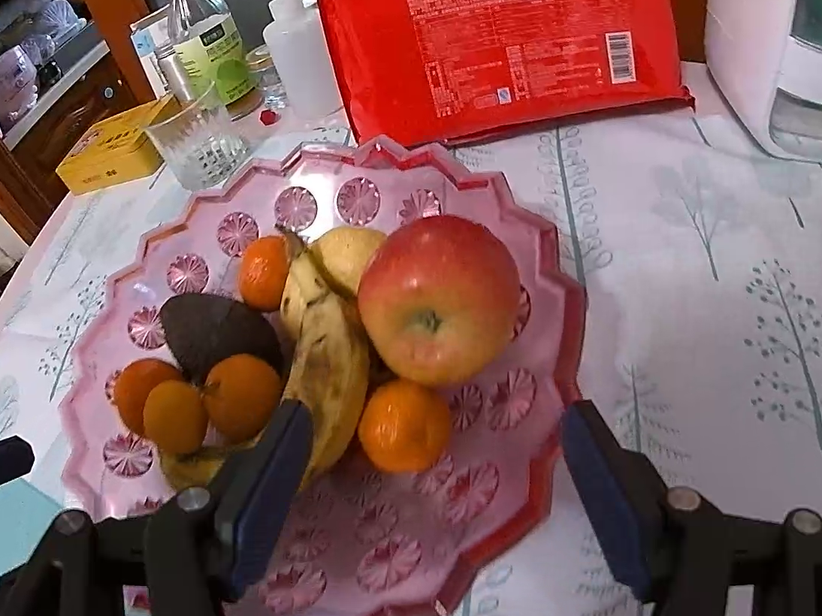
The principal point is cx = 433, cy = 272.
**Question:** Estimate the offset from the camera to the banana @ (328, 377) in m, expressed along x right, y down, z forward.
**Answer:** (-0.042, 0.036, 0.174)

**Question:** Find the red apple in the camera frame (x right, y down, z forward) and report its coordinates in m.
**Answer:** (0.000, 0.005, 0.171)

